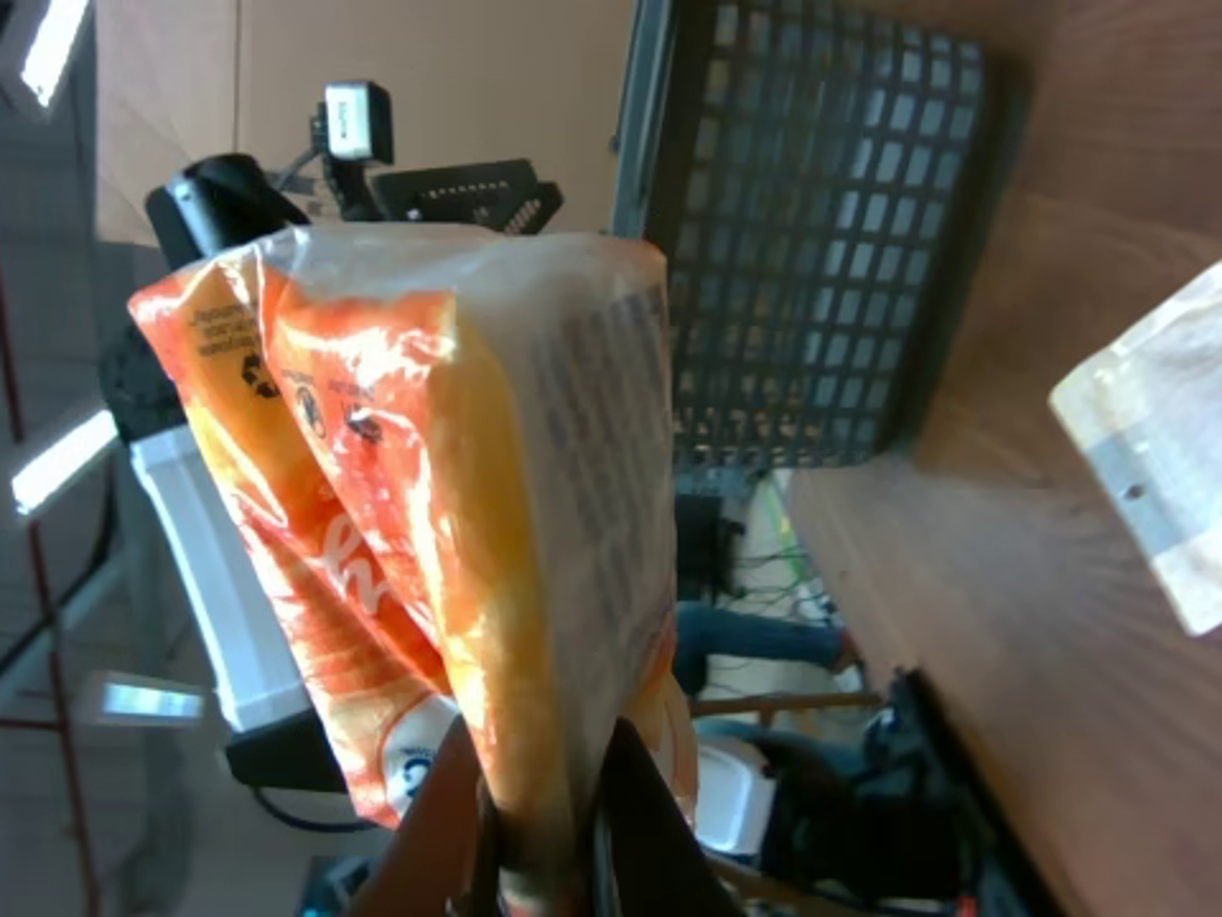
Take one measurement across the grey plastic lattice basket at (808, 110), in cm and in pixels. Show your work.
Actual span ~ 26.0 cm
Edges: (615, 225), (950, 250)
Apparent span = sqrt((950 - 615)**2 + (250 - 225)**2) = 336 px
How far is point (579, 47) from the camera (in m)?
0.94
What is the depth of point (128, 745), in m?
3.87
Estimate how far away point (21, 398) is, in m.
3.20
